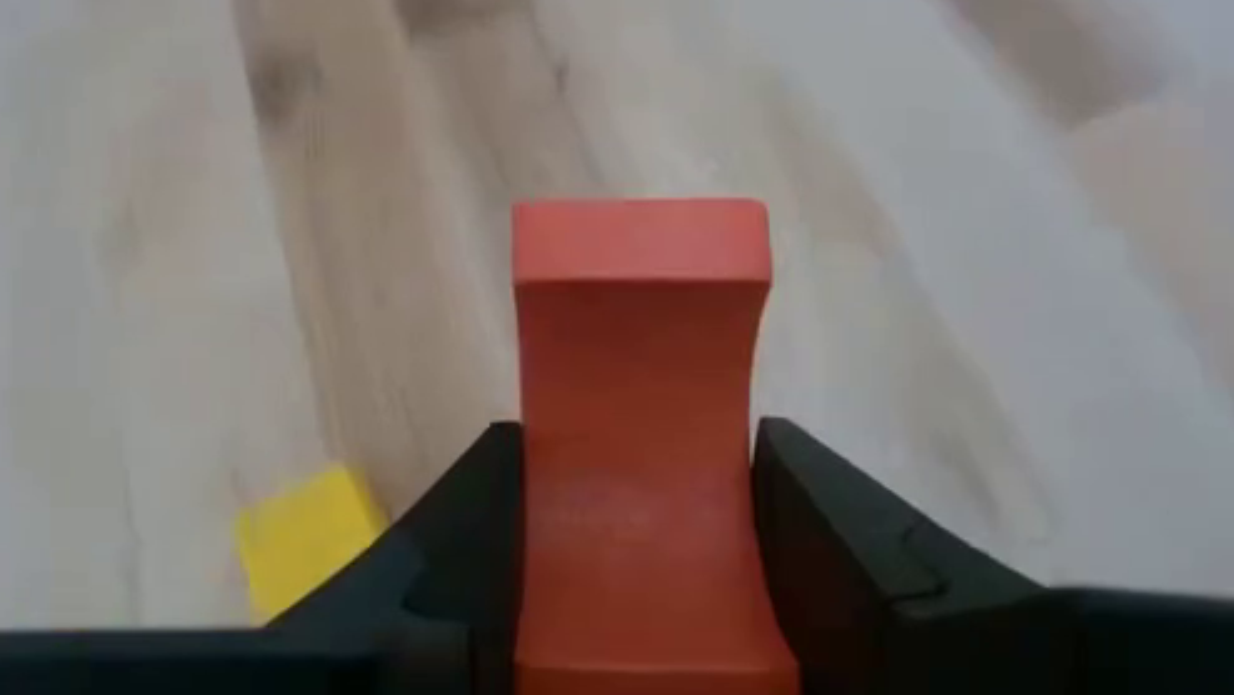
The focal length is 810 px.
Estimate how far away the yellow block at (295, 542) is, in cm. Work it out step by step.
Physical span ≈ 2.6 cm
Edge pixels: (245, 571), (373, 498)
Span in pixels = √((373 − 245)² + (571 − 498)²) = 147 px
Depth = focal length × physical span / span in pixels = 810 × 2.6 / 147 = 14.3 cm
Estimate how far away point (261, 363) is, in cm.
18.1
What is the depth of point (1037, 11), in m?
0.199
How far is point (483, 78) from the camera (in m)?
0.207
